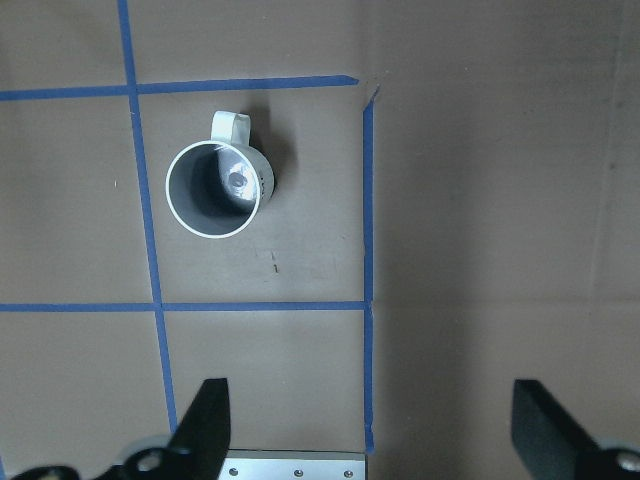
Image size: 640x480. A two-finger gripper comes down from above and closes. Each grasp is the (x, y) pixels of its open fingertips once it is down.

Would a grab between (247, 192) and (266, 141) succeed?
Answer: No

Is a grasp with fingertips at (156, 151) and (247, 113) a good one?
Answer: No

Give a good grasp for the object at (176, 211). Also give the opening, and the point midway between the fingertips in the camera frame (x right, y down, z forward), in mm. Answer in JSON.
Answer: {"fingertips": [[165, 176], [258, 148]], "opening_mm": 90, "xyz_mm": [-100, -71, 417]}

